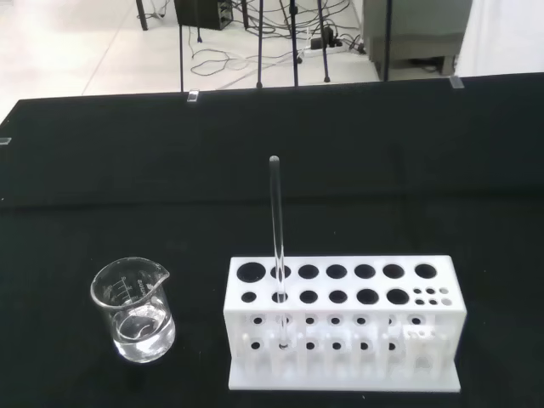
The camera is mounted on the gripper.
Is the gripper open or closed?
No gripper is visible
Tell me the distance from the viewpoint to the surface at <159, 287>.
21.1 inches.
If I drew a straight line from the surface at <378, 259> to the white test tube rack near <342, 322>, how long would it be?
3.1 inches.
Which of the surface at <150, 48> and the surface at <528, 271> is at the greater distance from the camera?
The surface at <150, 48>.
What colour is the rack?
The rack is white.
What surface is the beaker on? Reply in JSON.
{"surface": "black tabletop"}
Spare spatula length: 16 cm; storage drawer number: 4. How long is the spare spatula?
The spare spatula is 16 cm long.
